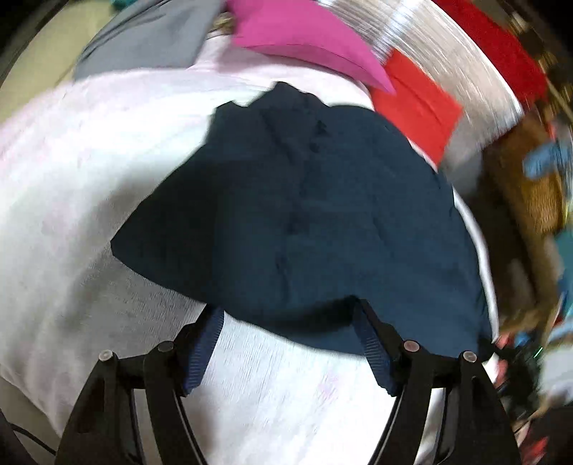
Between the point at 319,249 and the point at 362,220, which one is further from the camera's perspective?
the point at 362,220

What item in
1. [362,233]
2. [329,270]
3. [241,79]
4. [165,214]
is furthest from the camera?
[241,79]

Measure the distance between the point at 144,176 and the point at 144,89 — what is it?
0.675ft

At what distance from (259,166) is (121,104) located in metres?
0.237

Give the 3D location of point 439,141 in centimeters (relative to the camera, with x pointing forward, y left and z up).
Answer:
(60.7, -57.7, 38.8)

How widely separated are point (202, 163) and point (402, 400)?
189 mm

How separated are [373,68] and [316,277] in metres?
0.482

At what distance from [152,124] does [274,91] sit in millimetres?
167

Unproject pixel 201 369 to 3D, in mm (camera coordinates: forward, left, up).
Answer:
(79, 36, -53)

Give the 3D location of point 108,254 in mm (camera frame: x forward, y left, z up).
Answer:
(127, 134, -7)

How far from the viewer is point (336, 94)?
1.299ft

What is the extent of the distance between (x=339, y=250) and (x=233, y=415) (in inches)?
6.07

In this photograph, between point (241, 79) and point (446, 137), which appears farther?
point (446, 137)

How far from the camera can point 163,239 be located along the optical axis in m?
0.125

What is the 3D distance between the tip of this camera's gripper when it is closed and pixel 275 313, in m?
0.014

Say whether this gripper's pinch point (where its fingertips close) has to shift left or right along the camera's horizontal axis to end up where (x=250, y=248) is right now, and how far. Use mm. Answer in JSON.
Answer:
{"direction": "left", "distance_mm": 23}

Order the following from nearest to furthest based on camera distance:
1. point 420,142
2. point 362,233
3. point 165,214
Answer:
point 165,214, point 362,233, point 420,142

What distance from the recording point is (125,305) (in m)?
0.120

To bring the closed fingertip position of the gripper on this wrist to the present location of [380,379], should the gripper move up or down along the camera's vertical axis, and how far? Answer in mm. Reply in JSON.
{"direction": "down", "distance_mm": 22}

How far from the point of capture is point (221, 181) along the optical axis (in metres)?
0.156

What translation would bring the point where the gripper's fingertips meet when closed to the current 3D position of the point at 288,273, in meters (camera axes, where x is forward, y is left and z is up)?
(0.017, -0.002, 0.016)

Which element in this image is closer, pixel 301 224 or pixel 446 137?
pixel 301 224

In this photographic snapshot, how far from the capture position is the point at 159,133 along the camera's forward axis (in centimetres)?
18.9

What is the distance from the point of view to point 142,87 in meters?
0.221

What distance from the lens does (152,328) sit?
124 mm

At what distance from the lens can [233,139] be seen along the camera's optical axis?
18.4 centimetres

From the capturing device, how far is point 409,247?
0.717ft
